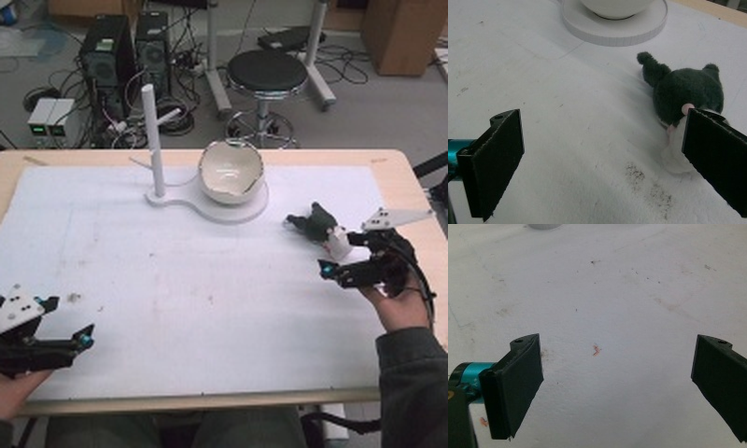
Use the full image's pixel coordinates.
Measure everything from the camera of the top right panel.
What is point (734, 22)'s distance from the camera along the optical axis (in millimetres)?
329

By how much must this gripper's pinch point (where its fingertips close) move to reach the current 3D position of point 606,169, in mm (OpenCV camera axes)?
(8, 47, 77)

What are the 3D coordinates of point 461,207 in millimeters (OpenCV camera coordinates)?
(-118, 83, 166)

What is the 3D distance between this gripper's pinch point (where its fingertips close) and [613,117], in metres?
0.112

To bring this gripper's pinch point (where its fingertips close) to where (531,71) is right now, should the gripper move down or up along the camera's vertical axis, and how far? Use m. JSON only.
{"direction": "up", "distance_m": 0.059}

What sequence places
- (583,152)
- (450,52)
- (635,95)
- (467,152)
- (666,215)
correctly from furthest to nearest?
1. (450,52)
2. (635,95)
3. (583,152)
4. (666,215)
5. (467,152)

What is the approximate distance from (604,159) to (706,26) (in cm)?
26.6

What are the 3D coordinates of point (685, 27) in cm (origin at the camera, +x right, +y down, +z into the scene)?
(13.3, -12.9, 31.8)

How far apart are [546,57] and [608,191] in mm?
190

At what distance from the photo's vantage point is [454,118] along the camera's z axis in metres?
0.213

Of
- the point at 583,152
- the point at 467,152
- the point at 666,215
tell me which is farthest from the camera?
the point at 583,152

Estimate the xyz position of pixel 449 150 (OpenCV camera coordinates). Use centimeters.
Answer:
(-5.3, 1.4, 6.8)

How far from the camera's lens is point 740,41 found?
302 millimetres

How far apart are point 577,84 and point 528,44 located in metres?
0.107

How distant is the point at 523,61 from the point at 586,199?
0.193m

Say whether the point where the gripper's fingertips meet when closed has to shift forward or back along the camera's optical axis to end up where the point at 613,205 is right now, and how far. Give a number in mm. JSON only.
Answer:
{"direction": "forward", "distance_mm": 59}

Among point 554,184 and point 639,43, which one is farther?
point 639,43

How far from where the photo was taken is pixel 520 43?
0.946ft

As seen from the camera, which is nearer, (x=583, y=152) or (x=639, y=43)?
(x=583, y=152)

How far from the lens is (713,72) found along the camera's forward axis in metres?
0.220

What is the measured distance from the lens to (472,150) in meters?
0.063

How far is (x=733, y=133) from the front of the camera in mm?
77

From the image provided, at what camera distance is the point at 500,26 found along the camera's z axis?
1.019ft

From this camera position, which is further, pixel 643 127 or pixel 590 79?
pixel 590 79

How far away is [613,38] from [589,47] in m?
0.034

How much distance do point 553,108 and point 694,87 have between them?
0.143m

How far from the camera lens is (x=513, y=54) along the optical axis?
27.5cm
